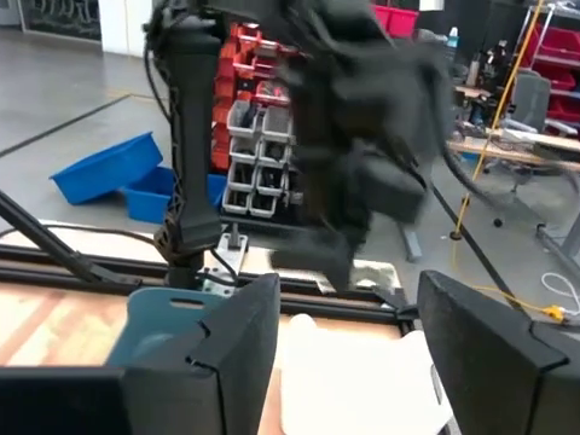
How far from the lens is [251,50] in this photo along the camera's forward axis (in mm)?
2262

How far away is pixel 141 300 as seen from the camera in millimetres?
544

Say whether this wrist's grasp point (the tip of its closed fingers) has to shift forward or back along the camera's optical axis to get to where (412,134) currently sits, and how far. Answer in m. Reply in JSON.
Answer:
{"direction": "forward", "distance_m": 0.141}

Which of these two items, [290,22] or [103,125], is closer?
[290,22]

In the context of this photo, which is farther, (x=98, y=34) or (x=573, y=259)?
(x=98, y=34)

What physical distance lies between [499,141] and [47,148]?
350.2cm

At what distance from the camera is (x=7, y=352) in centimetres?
51.8

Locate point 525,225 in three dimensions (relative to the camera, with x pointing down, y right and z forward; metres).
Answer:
(0.075, 2.255, 3.616)

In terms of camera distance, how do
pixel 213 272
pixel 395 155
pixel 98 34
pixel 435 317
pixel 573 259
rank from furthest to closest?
1. pixel 98 34
2. pixel 573 259
3. pixel 213 272
4. pixel 395 155
5. pixel 435 317

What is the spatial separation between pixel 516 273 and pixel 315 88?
3.084 m

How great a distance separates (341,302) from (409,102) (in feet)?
1.572

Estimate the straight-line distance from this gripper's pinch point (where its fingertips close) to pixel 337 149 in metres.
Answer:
0.214

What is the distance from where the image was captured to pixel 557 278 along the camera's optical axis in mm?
2814

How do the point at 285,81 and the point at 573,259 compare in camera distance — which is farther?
the point at 573,259

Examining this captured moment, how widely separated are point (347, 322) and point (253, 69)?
195.6cm

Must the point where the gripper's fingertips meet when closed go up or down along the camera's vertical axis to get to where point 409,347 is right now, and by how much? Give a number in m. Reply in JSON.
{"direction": "down", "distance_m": 0.162}

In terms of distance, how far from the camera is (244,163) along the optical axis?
7.815 ft

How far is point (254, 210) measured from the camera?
2395 mm

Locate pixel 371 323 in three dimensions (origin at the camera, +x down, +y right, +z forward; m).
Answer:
(0.176, 0.136, 0.642)

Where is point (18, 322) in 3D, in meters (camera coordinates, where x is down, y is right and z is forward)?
(0.148, -0.383, 0.565)

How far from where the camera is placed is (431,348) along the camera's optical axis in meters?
0.094

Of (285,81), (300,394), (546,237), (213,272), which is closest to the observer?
(285,81)

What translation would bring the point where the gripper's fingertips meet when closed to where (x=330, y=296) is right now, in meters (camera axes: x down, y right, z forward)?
(0.121, 0.056, 0.579)

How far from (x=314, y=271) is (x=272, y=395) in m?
0.294

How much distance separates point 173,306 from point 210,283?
0.300 feet

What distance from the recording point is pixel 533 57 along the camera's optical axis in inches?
162.92

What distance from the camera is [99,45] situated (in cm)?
633.7
